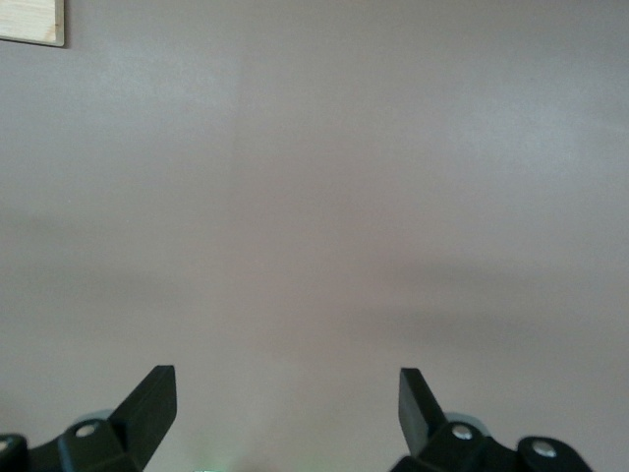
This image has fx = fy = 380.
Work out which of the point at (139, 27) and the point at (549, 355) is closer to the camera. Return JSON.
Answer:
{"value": "point at (139, 27)"}
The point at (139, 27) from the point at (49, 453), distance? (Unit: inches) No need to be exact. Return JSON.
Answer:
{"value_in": 21}
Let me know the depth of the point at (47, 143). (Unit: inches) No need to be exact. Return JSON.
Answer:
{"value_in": 21}
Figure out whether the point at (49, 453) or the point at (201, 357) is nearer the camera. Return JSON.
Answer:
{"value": "point at (49, 453)"}
